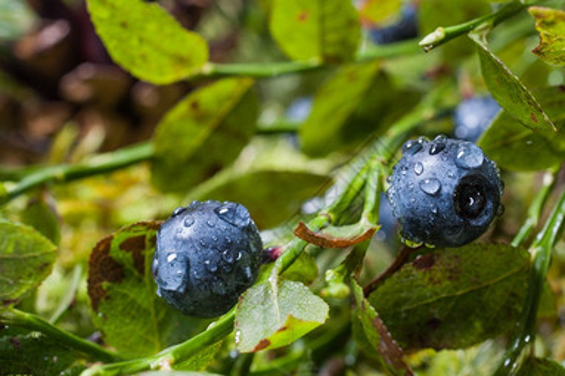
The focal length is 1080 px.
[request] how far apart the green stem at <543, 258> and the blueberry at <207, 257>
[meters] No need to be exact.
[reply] The distance is about 0.03 meters.
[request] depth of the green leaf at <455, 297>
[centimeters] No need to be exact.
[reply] Close to 9 centimeters.
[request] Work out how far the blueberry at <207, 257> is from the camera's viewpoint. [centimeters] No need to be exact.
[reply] Somewhere near 8 centimeters.
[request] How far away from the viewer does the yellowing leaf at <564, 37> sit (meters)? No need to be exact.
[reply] 0.08 meters, roughly.
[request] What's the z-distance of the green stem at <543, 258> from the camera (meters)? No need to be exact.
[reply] Its depth is about 0.09 meters.
